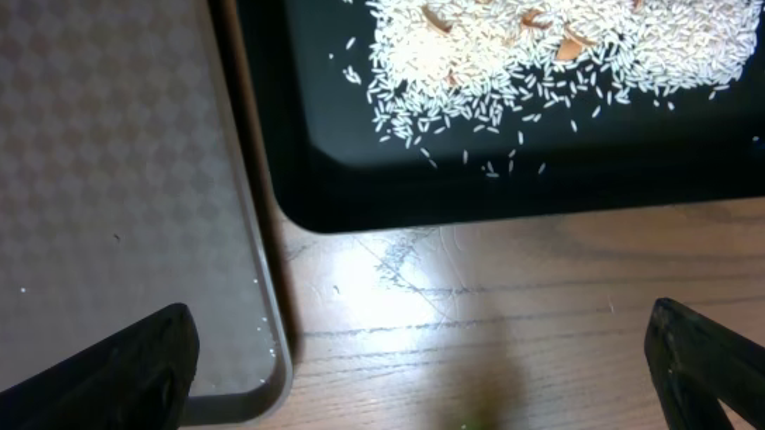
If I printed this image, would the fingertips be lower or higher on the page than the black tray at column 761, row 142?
Lower
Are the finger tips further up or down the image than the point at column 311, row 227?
Down
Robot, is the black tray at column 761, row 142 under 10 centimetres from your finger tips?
No
